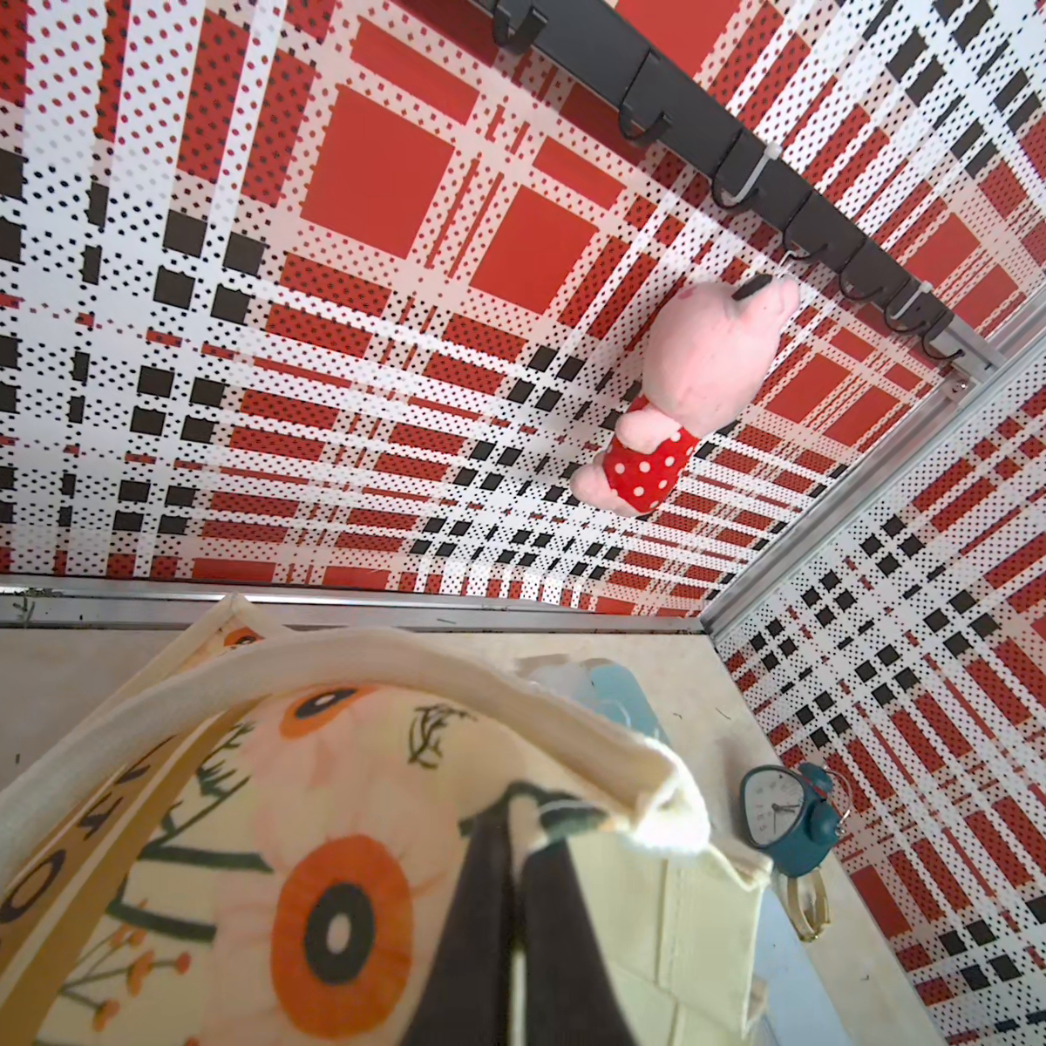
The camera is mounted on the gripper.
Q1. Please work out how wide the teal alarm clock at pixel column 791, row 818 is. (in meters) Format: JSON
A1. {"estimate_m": 0.089}

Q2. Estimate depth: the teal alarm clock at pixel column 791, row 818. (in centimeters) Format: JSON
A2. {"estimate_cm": 58.4}

